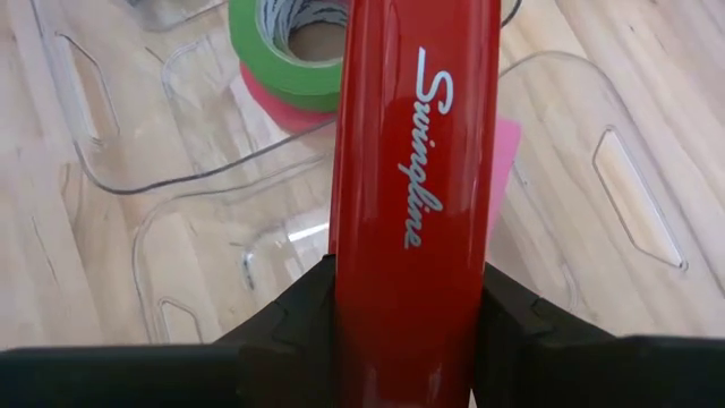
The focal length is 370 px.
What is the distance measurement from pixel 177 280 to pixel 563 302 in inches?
11.56

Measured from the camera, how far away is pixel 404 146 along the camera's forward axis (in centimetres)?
6.8

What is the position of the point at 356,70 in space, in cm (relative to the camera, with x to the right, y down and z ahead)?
(-0.1, -2.6, 7.0)

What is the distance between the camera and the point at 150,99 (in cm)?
31.6

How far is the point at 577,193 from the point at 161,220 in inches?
12.88

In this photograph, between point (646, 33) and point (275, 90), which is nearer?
point (275, 90)

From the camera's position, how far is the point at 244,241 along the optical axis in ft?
0.952

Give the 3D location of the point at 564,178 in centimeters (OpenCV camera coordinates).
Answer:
(15.5, -2.1, 27.6)

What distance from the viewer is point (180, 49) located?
320 millimetres

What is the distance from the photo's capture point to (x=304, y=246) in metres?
0.285

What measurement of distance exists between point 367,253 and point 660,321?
0.946ft

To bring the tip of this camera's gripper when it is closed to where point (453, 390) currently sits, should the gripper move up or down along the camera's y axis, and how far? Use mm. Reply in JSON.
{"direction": "down", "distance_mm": 20}

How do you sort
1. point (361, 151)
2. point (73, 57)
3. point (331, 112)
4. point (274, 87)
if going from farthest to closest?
point (73, 57) > point (331, 112) > point (274, 87) > point (361, 151)

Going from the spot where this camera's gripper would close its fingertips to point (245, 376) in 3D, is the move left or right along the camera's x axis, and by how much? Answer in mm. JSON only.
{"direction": "left", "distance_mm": 21}

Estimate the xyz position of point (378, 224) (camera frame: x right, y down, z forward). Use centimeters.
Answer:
(0.4, 0.4, 7.0)

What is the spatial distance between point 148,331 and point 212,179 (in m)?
0.129

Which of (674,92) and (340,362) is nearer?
(340,362)

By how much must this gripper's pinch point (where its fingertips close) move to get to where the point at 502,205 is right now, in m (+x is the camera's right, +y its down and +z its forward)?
(0.097, -0.019, 0.167)

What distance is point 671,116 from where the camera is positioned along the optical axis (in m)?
0.277

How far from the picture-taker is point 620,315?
0.847ft

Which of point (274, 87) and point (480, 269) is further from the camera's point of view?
point (274, 87)

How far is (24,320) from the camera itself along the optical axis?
29.6 cm

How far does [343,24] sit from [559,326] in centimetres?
29.5

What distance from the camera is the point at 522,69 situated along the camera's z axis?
0.292 metres

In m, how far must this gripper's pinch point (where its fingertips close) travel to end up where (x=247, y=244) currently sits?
0.207

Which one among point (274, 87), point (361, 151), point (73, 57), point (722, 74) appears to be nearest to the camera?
point (361, 151)

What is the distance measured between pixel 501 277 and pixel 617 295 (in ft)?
0.771
